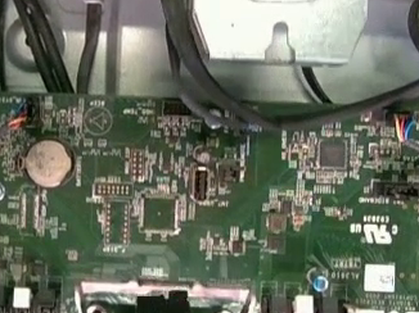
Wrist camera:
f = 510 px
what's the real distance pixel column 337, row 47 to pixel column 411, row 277 Roughly 136 millimetres.
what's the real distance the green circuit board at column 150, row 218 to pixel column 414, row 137 Roughly 119 millimetres.
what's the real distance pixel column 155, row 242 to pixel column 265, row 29 Roughly 118 millimetres.
